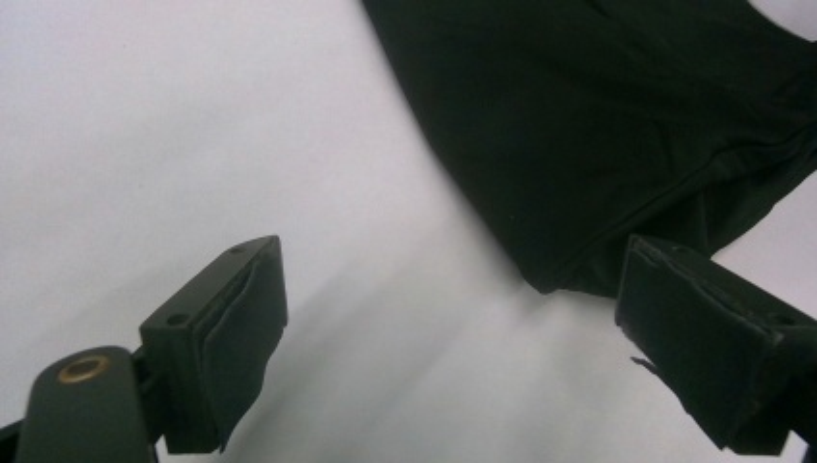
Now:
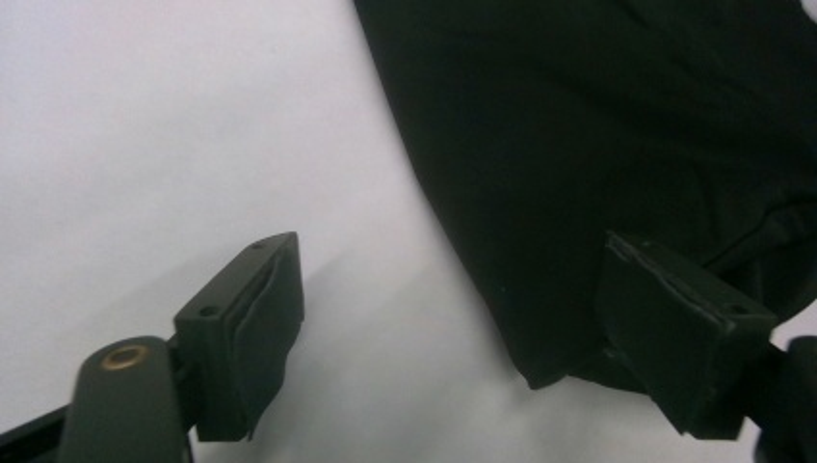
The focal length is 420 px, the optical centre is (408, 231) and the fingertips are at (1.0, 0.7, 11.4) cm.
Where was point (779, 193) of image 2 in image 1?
[722, 140]
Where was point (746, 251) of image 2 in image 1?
[695, 185]
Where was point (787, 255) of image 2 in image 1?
[726, 190]
